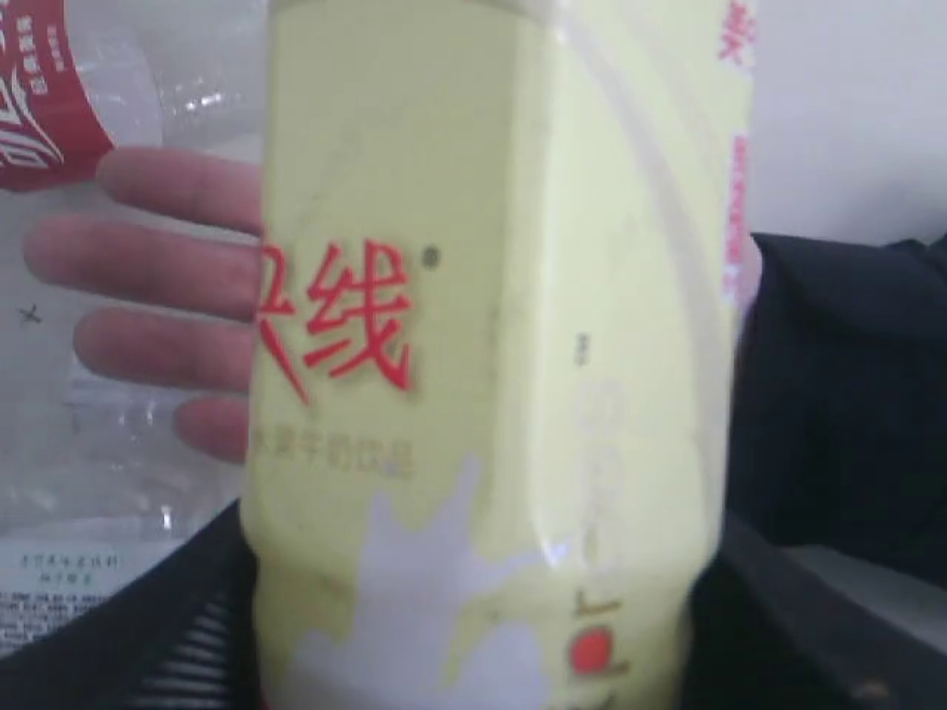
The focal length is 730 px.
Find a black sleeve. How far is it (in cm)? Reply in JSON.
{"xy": [839, 391], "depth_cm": 19.1}
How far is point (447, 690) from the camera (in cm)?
6.9
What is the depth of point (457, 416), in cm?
6.9
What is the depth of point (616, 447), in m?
0.074
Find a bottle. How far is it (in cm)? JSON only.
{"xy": [99, 74], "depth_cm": 28.8}
